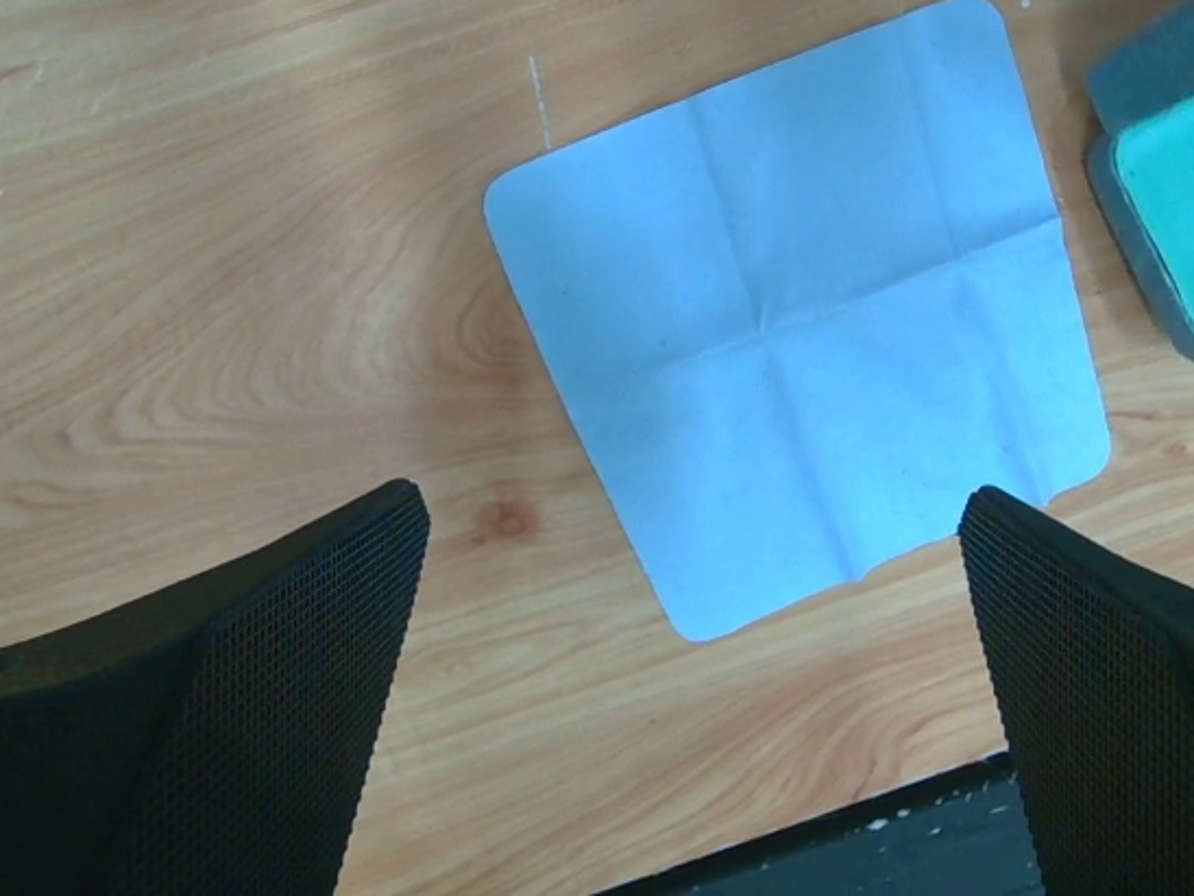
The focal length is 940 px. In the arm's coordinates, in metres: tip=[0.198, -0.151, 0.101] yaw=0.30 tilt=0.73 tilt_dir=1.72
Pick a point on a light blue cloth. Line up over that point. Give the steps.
Light blue cloth: pixel (787, 269)
Where the gripper would land: (644, 396)
Error right in the image ≈ 0.036 m
Error up in the image ≈ 0.033 m
Image right, in the arm's axes = (cos(yaw), sin(yaw)) = (cos(0.30), sin(0.30)) = (0.955, 0.296)
Image up, in the arm's axes = (-sin(yaw), cos(yaw)) = (-0.296, 0.955)
Move = error right · image right + error up · image up = 0.036 · (0.955, 0.296) + 0.033 · (-0.296, 0.955) = (0.025, 0.042) m
Target = tip + move = (0.198, -0.151) + (0.025, 0.042) = (0.223, -0.109) m
Length of the move = √(0.025² + 0.042²) = 0.049 m
Lined up before the move (within 0.02 m)? 0.049 ≥ 0.02, so no
